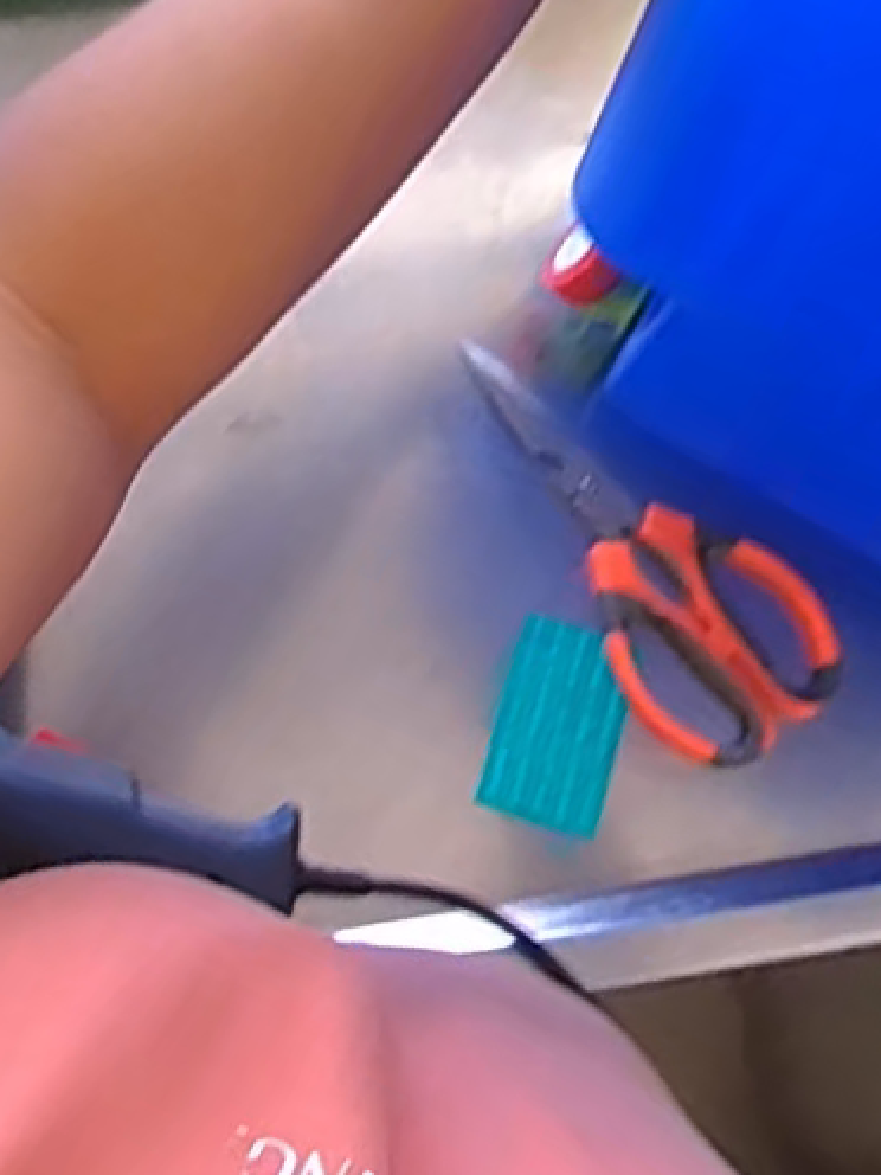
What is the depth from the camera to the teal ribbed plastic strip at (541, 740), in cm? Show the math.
Edges: (584, 627), (533, 826)
Actual size across the view ≈ 8.1 cm
Size in the image = √((584 - 533)² + (826 - 627)²) = 205 px
Focal length ≈ 1400 px
Depth = focal length · actual size / size in the image = 1400 · 8.1 / 205 = 55.3 cm
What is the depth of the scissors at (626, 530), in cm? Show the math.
Edges: (473, 382), (842, 646)
Actual size across the view ≈ 18.6 cm
Size in the image = √((842 - 473)² + (646 - 382)²) = 454 px
Depth = focal length · actual size / size in the image = 1400 · 18.6 / 454 = 57.4 cm
